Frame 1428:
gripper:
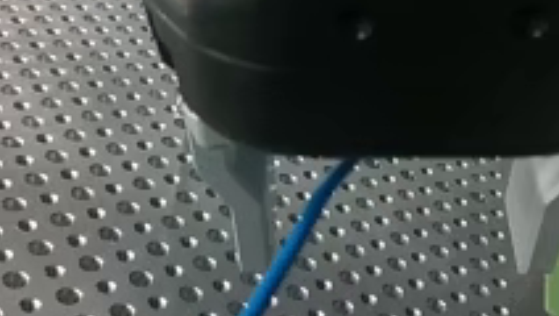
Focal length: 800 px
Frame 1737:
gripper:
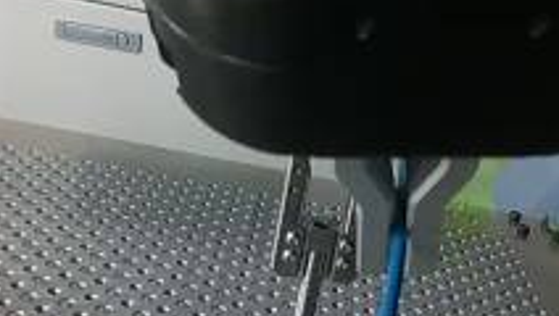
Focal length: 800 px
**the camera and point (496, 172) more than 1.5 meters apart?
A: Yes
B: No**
B

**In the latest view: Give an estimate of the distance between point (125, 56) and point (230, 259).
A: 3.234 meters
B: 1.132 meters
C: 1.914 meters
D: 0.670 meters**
D

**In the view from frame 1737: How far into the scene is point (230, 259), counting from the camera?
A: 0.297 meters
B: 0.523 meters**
B

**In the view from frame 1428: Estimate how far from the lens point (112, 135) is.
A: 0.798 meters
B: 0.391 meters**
B

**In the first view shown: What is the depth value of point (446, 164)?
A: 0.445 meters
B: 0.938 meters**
A

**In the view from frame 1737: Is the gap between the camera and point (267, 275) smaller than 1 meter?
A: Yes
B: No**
A

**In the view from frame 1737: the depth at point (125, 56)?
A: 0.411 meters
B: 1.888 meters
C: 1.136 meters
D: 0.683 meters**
C

